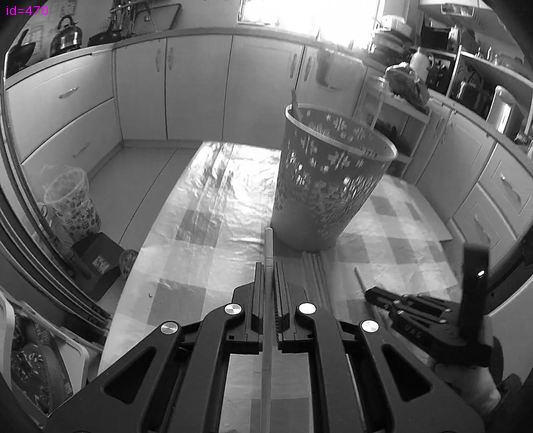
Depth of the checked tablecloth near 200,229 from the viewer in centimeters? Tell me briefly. About 26.6 centimetres from the camera.
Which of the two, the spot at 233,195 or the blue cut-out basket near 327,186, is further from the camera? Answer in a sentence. I'd go with the spot at 233,195.
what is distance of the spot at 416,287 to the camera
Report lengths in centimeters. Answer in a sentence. I'd estimate 24.4 centimetres.
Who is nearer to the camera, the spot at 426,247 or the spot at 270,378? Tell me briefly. The spot at 270,378, I think.
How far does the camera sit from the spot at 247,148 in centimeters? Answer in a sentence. It's 44.0 centimetres away.
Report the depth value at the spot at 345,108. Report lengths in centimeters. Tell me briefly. 100.9 centimetres.
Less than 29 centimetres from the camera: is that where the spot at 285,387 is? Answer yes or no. Yes
